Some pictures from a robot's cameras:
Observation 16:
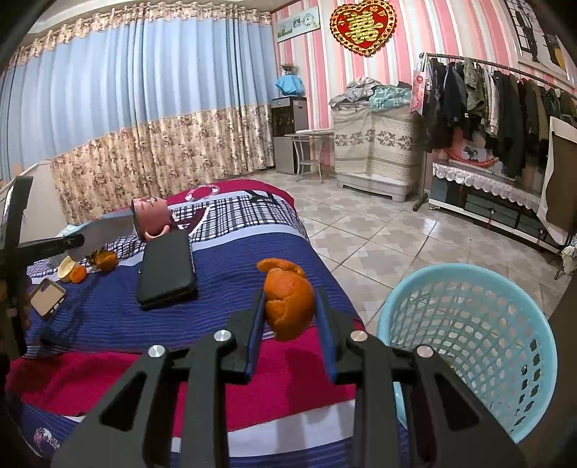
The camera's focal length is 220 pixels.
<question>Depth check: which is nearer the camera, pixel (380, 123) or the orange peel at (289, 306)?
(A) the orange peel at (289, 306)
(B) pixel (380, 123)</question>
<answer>A</answer>
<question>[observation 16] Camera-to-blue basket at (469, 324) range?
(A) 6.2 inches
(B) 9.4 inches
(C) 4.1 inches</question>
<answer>B</answer>
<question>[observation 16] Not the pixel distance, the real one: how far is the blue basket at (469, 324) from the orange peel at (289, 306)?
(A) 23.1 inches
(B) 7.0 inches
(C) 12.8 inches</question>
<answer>C</answer>
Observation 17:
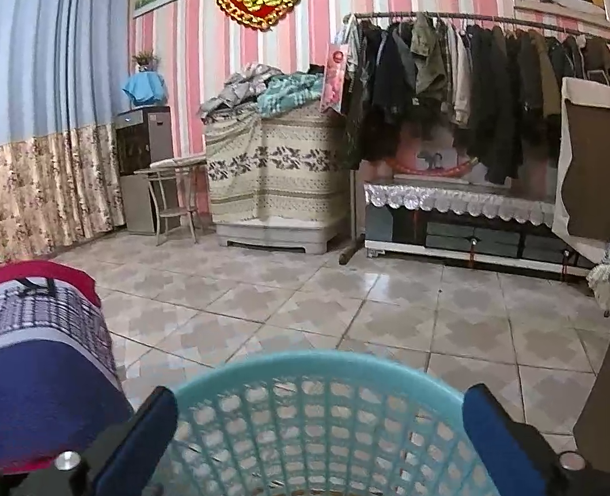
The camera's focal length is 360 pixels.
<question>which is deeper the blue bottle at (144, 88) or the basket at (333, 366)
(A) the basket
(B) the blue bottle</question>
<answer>B</answer>
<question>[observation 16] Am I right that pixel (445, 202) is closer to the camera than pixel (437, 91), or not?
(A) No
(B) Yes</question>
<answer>A</answer>
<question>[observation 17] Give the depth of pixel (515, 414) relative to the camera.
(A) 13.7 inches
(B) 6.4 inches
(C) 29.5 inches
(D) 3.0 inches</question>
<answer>C</answer>
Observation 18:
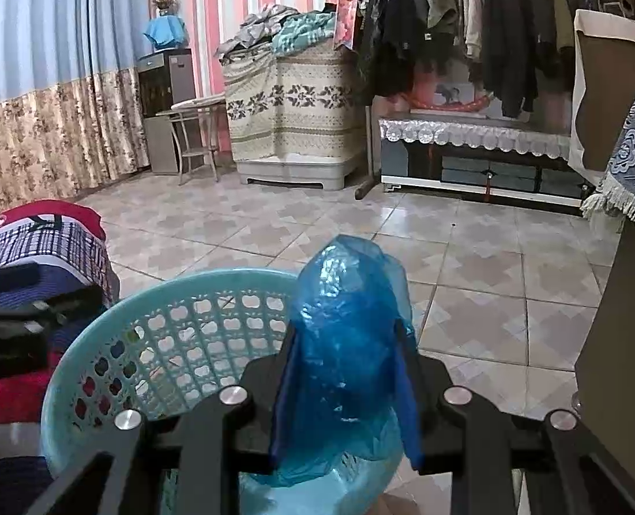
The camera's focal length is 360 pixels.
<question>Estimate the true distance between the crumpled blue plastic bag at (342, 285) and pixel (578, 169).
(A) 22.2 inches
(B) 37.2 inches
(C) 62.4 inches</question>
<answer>C</answer>
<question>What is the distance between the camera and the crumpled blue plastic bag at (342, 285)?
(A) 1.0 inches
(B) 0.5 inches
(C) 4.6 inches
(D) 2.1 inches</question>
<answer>C</answer>
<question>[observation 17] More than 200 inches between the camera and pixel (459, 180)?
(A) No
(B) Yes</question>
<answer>A</answer>
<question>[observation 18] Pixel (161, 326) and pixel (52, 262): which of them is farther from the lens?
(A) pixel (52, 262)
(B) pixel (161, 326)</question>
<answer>A</answer>
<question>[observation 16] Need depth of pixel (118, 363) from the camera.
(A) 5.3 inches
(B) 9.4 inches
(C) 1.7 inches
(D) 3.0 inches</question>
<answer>A</answer>
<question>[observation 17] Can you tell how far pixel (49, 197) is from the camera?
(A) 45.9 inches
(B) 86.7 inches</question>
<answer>B</answer>
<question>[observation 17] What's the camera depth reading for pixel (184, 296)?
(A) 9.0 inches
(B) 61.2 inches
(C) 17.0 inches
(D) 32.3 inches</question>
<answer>B</answer>
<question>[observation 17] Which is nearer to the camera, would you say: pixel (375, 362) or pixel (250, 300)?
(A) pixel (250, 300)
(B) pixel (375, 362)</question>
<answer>B</answer>
